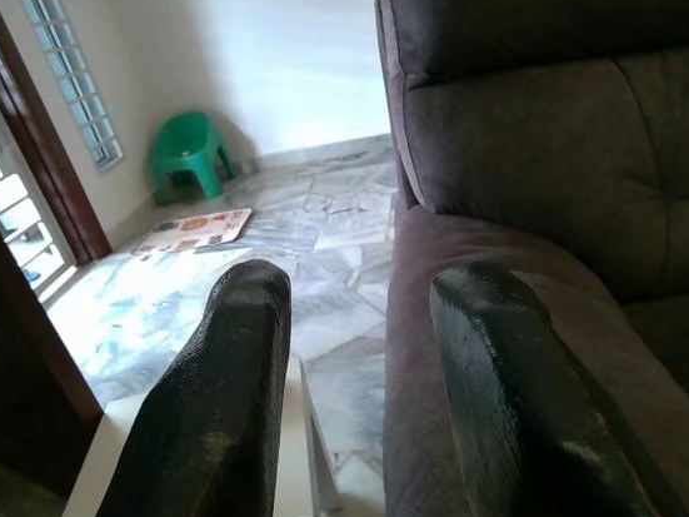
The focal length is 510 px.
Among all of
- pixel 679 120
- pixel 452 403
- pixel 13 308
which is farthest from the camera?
pixel 13 308

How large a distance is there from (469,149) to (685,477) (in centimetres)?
44.1

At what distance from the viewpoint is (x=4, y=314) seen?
76.3cm

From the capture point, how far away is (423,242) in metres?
0.679

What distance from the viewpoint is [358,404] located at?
3.873ft

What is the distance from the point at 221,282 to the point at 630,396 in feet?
1.332

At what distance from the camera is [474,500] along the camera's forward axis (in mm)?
82

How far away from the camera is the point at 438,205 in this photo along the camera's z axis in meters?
0.720

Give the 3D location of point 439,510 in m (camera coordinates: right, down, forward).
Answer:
(0.060, 0.159, 0.324)

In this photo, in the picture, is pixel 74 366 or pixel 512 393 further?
pixel 74 366

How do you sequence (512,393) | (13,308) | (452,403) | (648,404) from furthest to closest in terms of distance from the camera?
1. (13,308)
2. (648,404)
3. (452,403)
4. (512,393)

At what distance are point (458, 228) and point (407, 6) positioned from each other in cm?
30.1

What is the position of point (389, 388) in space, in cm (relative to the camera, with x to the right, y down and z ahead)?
(4.0, 11.6, 45.4)

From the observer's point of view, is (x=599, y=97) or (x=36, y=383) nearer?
(x=599, y=97)

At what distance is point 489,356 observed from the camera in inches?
2.72

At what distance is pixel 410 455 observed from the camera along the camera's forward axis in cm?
37.3

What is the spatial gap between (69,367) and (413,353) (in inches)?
24.14

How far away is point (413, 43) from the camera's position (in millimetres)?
679

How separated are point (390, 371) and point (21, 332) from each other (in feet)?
2.016

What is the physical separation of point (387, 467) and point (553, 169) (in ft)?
1.462

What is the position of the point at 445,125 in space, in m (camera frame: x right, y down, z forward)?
(0.135, -0.178, 0.681)

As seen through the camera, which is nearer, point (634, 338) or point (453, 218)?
point (634, 338)

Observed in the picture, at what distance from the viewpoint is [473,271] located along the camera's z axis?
0.093m
